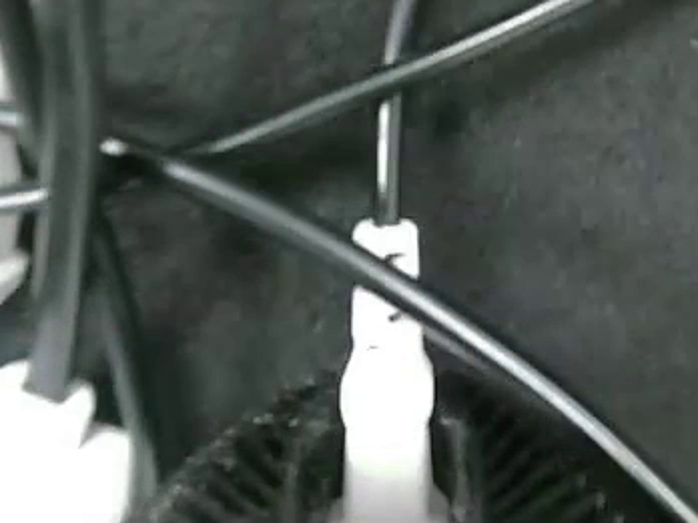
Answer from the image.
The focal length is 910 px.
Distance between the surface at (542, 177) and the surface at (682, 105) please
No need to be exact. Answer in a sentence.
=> It's about 2cm.
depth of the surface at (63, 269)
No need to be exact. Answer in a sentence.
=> The surface at (63, 269) sits about 10cm away.
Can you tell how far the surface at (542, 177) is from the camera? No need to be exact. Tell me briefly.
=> Maybe 12cm.
